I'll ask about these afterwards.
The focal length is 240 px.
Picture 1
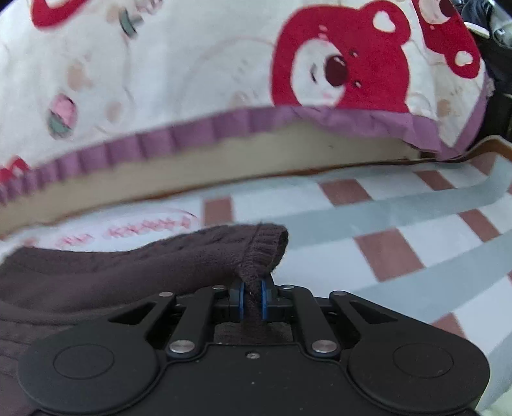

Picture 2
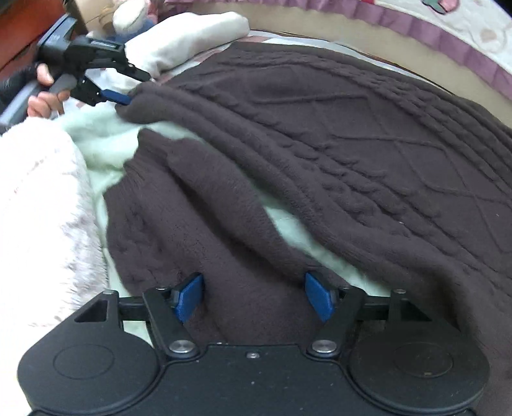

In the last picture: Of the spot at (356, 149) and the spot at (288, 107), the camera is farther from the spot at (288, 107).
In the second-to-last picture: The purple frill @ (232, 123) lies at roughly 12.8 inches from the camera.
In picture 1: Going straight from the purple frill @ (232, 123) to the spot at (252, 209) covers 4.8 inches.
